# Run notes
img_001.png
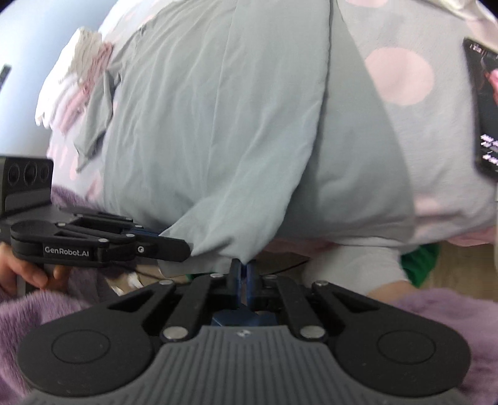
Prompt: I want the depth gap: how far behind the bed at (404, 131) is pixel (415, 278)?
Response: 27.9cm, approximately.

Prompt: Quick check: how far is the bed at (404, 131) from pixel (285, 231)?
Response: Approximately 15.3cm.

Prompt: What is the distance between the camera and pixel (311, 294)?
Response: Depth: 8.4cm.

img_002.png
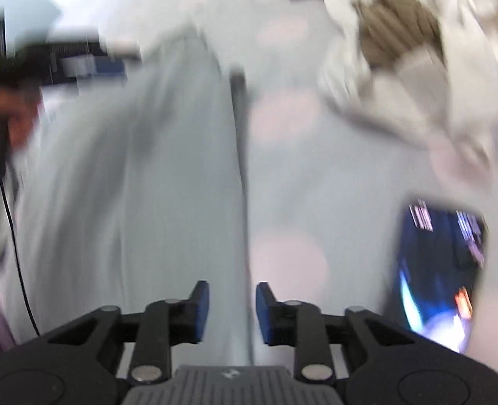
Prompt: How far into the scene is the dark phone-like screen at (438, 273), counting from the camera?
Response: I'd estimate 17.2cm.

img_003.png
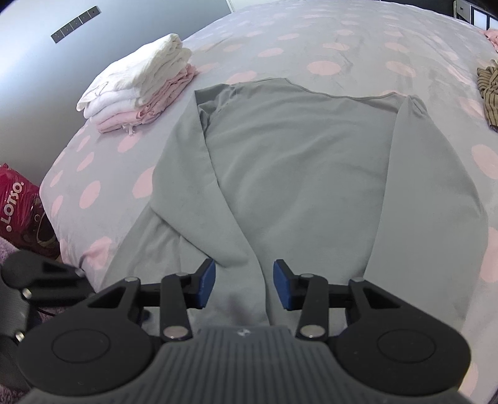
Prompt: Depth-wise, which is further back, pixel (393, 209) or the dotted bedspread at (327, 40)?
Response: Looks like the dotted bedspread at (327, 40).

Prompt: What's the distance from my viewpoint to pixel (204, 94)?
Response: Approximately 43.2cm.

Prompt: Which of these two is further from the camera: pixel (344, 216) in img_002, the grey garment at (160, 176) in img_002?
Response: I think the grey garment at (160, 176) in img_002.

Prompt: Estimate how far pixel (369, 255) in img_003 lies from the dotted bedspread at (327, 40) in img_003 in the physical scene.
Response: I get 59.4cm.

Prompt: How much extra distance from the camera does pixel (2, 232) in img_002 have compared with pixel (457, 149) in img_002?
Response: Looks like 21.3cm.

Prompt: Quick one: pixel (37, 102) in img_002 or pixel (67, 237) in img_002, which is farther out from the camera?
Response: It's pixel (67, 237) in img_002.

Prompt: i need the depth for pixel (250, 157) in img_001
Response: Somewhere near 22.4cm.

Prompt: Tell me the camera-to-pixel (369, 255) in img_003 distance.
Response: Roughly 20.2cm.

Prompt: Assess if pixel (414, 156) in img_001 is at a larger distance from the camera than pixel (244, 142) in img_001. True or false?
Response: False

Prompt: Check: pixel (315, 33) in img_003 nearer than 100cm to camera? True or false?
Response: True

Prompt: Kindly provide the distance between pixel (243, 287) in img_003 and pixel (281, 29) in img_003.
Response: Around 83.0cm.

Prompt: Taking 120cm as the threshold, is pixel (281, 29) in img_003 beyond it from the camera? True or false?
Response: False

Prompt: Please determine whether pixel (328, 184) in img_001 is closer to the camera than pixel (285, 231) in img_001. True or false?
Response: True

